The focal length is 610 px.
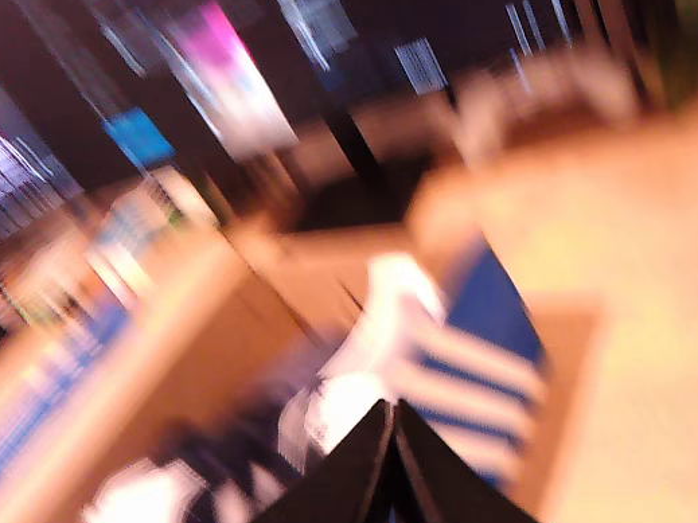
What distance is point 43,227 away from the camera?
2.972 ft

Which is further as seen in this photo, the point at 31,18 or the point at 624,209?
the point at 31,18

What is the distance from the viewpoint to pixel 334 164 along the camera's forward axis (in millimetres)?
671

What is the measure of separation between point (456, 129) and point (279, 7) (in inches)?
7.86

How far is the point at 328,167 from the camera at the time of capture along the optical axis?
0.67m

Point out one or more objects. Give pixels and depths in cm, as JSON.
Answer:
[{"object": "blue-and-white striped shoe", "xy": [461, 367], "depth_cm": 29.5}]

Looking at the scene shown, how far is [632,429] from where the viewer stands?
0.961ft

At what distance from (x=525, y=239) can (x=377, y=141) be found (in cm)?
27.0

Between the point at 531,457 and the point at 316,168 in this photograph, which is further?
the point at 316,168

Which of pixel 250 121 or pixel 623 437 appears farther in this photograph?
pixel 250 121

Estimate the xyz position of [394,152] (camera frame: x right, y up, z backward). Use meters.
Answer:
(0.047, 0.111, -0.623)

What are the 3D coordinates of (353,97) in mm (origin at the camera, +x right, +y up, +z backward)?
(4, 131, -496)

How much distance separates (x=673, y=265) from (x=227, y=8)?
0.37 meters

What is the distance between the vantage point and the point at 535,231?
43.3 cm

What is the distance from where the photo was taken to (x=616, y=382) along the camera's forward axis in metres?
0.32

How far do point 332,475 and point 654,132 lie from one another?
1.433ft

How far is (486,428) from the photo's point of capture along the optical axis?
0.30 metres

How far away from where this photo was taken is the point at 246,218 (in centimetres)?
68.4
